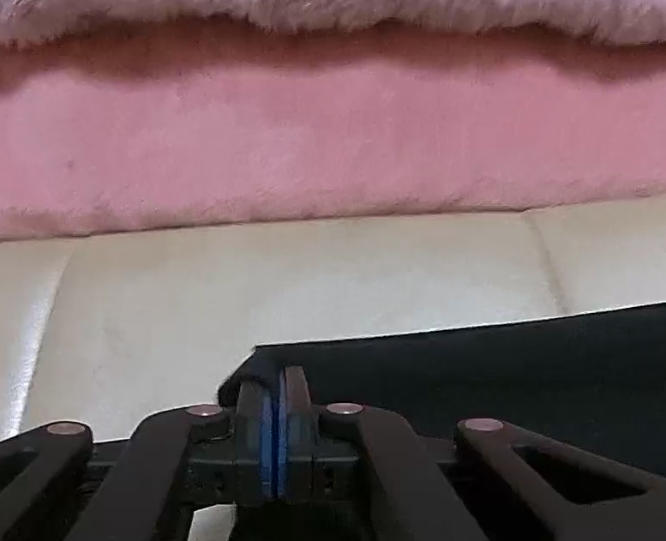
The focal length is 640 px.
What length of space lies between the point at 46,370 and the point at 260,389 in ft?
0.421

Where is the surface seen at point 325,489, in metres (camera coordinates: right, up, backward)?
(-0.001, -0.037, -0.103)

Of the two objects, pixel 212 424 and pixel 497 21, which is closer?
pixel 212 424

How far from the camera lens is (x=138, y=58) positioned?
0.863ft

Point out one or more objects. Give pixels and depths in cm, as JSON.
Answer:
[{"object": "pink cover", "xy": [192, 137], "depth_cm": 26.0}]

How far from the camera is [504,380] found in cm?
19.1

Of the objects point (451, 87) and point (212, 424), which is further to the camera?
point (451, 87)

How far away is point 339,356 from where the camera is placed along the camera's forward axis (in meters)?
0.193

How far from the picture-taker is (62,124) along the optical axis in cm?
26.1

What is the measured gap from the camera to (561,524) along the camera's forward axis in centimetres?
6.8

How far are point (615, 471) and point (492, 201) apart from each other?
7.32 inches

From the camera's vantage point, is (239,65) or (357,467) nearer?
(357,467)

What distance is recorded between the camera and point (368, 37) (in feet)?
0.869

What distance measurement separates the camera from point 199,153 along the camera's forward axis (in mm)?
259

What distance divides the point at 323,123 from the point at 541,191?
9.6 centimetres

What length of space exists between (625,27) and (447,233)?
0.422ft

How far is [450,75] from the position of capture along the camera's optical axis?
0.263m

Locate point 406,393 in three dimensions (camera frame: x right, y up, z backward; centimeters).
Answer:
(2.2, -3.7, -18.8)
